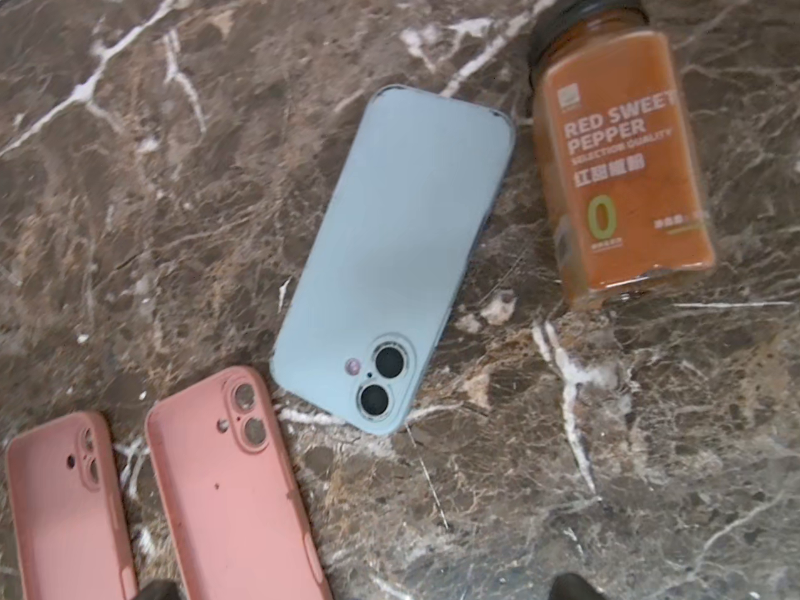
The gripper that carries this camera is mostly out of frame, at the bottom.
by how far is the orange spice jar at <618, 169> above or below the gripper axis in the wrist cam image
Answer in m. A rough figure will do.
Up by 0.08 m
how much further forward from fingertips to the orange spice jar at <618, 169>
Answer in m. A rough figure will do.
~0.09 m
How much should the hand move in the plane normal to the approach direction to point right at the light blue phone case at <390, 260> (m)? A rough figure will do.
Right by 0.01 m, up by 0.04 m
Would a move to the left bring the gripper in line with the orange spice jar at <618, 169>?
No
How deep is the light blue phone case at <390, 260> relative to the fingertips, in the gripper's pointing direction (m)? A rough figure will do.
~0.14 m
